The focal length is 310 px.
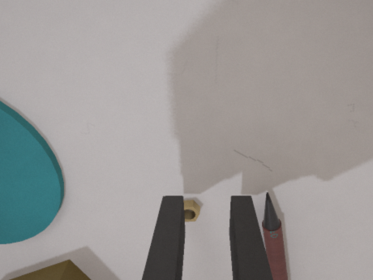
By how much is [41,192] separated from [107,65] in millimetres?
72

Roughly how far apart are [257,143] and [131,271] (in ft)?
0.361

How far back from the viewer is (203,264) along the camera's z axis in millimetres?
177

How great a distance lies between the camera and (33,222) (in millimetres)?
162

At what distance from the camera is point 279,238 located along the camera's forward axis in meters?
0.149

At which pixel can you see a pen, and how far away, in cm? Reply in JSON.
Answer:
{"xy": [275, 245], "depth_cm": 15.1}

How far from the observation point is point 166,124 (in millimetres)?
131

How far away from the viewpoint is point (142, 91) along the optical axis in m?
0.124

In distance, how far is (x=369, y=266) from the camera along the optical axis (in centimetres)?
16.8

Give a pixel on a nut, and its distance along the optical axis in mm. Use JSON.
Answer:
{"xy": [191, 214], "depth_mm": 154}

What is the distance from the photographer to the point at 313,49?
0.109 m

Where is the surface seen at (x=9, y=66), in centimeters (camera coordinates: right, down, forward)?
(-6.8, -2.8, 12.3)

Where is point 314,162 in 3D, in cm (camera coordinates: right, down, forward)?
(5.8, 1.0, 13.5)

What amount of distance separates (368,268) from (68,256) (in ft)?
0.555

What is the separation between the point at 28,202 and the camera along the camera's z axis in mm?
155
